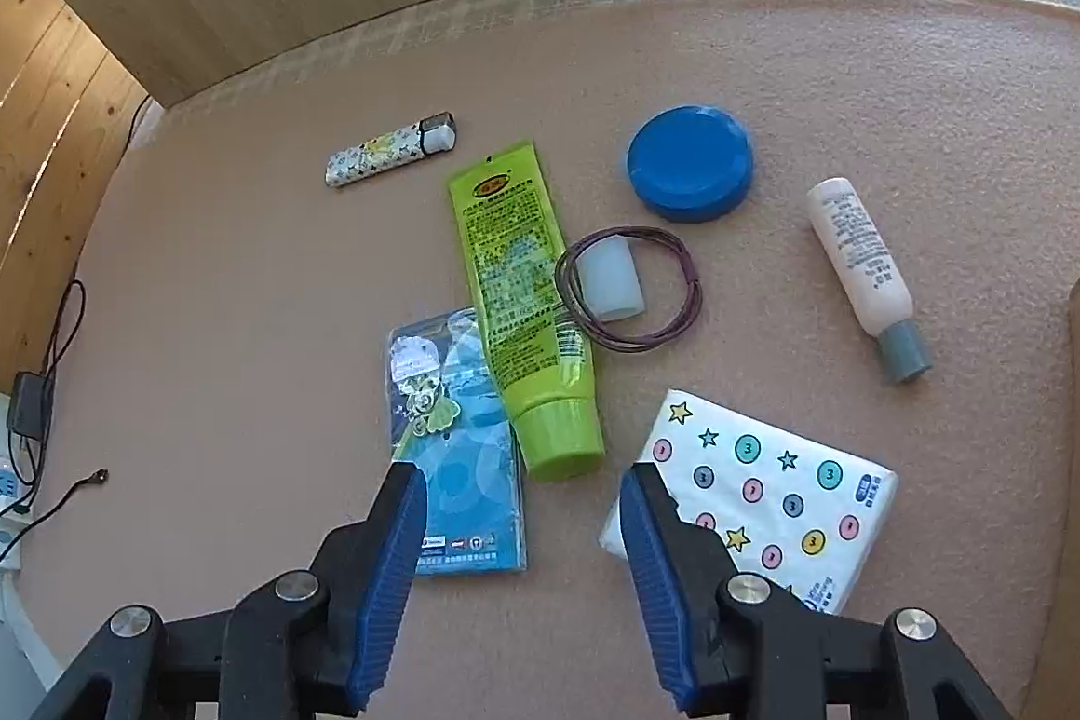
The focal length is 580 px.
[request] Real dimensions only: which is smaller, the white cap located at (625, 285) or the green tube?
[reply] the white cap
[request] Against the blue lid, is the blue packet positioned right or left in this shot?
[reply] left
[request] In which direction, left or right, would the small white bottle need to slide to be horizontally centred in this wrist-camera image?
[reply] left
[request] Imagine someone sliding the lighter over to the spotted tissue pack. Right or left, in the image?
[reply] right
